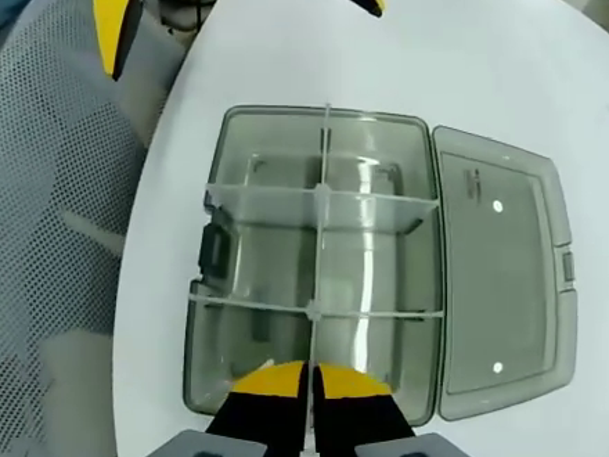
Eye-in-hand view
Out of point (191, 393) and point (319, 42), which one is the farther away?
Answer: point (319, 42)
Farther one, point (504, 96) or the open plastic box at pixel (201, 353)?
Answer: point (504, 96)
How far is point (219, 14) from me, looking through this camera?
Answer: roughly 0.258 m
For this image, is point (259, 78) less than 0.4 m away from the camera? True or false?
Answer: true
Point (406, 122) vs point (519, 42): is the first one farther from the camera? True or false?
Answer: false
